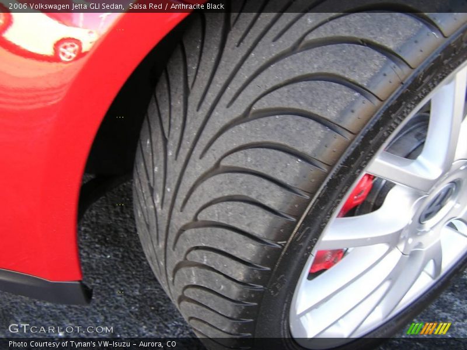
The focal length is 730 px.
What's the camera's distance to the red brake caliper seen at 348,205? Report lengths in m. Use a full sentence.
The range from the camera to the red brake caliper seen at 348,205 is 0.971 metres.
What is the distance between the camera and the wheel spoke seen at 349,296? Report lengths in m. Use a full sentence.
From the viewpoint of this photo, the wheel spoke seen at 349,296 is 0.989 metres away.
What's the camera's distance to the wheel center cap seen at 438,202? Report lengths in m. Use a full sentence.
The wheel center cap seen at 438,202 sits 0.973 metres from the camera.
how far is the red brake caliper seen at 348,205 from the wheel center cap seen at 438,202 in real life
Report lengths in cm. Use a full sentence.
The estimated distance from the red brake caliper seen at 348,205 to the wheel center cap seen at 438,202 is 12.0 centimetres.
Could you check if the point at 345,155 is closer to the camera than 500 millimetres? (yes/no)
No.
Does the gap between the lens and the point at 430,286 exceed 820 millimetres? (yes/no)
Yes.
